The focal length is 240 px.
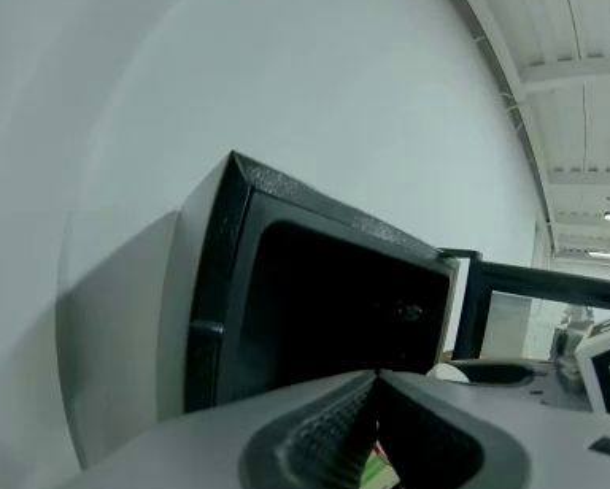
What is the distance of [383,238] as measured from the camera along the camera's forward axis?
9.39 inches

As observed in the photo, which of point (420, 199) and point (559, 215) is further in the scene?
point (559, 215)

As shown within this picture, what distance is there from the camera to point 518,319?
26.3 centimetres

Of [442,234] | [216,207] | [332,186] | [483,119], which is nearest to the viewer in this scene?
[216,207]

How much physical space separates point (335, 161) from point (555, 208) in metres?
4.946

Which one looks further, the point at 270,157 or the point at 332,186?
the point at 332,186

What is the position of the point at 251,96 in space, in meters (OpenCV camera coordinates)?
(-0.130, -0.324, 0.501)

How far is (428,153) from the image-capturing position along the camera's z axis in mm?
861

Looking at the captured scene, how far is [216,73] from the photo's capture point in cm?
45.5

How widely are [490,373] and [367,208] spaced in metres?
0.594

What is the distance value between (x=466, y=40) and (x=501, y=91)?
2.493 feet

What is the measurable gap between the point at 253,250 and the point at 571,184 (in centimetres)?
412.3

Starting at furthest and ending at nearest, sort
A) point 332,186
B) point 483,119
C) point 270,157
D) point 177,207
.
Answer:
point 483,119 > point 332,186 > point 270,157 > point 177,207

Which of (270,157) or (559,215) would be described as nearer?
(270,157)

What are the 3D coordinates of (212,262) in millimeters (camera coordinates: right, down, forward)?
(-59, 11, 154)

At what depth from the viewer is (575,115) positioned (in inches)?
47.98

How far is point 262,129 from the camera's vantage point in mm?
524

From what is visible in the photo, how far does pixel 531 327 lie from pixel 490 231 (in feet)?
4.707

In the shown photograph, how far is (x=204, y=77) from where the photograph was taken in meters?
0.444

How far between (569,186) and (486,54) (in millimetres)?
2561

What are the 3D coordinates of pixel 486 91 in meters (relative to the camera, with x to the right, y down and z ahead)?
(1.209, -1.144, 1.222)

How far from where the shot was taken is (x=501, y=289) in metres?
0.279

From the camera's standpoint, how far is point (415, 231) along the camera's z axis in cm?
84.5
